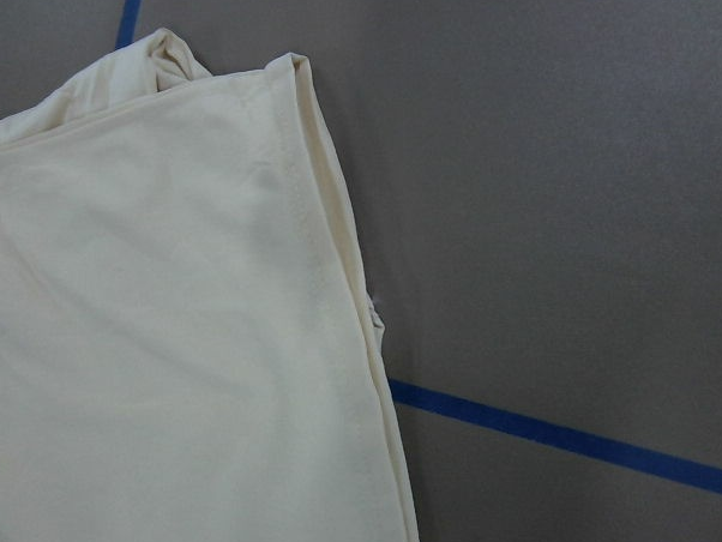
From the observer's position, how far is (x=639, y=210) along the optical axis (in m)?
0.24

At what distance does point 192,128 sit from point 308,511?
0.646 ft

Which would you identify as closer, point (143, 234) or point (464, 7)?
point (464, 7)

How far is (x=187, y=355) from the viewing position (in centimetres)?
27.6

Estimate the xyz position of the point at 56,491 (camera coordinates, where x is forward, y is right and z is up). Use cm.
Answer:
(28.6, -15.6, -11.3)

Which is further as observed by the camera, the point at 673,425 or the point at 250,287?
the point at 250,287

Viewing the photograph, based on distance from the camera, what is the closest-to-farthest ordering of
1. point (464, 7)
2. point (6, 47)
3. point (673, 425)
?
point (673, 425), point (464, 7), point (6, 47)

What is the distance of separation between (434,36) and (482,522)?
22.7 cm

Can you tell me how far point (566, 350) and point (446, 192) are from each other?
3.53 inches

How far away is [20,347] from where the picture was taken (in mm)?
298

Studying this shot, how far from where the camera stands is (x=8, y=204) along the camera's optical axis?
0.30 meters

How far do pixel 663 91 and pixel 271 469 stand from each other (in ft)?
0.81

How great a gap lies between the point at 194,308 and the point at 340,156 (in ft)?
0.34

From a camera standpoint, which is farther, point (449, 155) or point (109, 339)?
point (109, 339)

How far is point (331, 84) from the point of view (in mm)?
279

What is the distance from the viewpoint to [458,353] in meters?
0.26

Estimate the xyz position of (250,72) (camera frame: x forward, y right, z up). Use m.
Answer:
(0.280, -0.056, 0.100)

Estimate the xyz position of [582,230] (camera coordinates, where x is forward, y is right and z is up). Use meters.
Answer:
(0.245, 0.098, 0.018)

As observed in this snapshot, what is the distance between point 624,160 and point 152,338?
0.783 ft

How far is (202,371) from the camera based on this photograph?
27.4 cm

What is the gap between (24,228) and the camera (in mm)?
301

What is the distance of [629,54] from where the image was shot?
24.3 centimetres

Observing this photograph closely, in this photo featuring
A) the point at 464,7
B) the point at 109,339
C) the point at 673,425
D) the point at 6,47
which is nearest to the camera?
the point at 673,425
